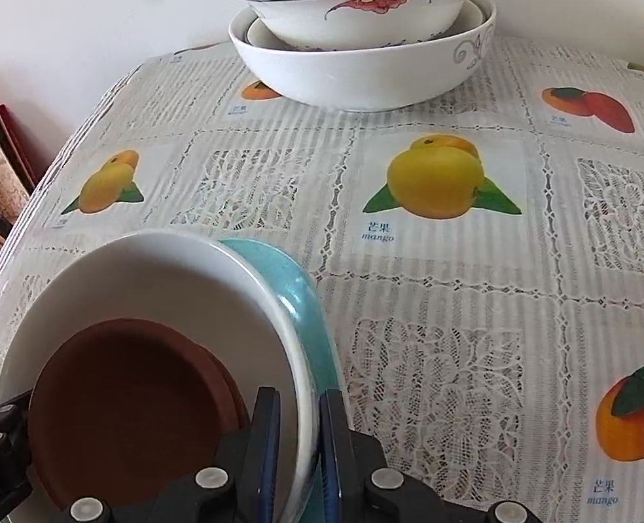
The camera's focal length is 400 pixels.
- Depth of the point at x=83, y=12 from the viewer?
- approximately 14.6 in
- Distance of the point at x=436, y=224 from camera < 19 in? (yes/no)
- yes
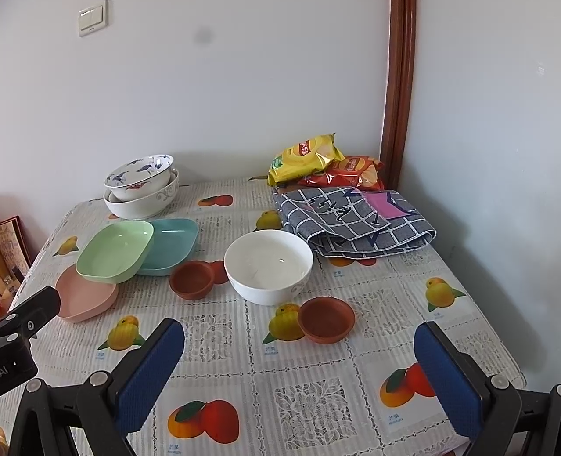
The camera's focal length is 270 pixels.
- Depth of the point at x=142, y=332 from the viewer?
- approximately 13.0 in
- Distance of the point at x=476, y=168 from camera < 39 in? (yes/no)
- yes
